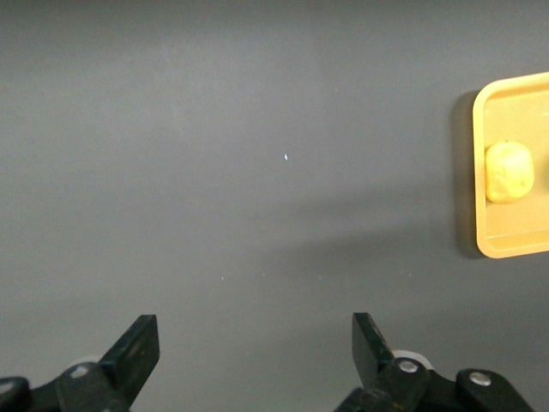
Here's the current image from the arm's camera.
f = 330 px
Question: Let me know the depth of the tray @ column 507, row 244.
Answer: 20.4 inches

Question: Let me know the depth of the potato @ column 509, row 171.
Answer: 18.2 inches

Question: Let me know the depth of the spot at column 532, row 130.
Answer: 19.6 inches

Question: Let me know the depth of the spot at column 400, row 284.
Answer: 21.7 inches

Question: Let me know the depth of the spot at column 164, row 33.
Answer: 18.3 inches

